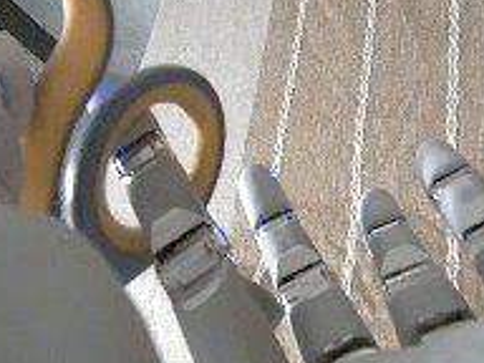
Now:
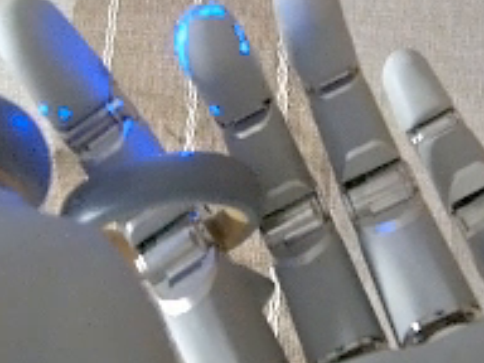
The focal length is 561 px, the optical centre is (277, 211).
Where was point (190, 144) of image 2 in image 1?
[348, 255]
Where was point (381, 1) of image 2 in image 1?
out of view
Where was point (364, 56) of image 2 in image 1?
out of view
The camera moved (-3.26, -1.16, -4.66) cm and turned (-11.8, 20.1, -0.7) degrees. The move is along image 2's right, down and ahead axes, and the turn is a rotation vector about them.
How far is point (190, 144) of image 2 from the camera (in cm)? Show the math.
Match in image 1: (348, 255)
Lens distortion: small, but non-square pixels can throw off triangulation
Depth by eye ≈ 64.0 cm
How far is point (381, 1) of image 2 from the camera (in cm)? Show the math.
Match in image 1: out of view, so can't triangulate
Depth by eye ≈ 65.8 cm
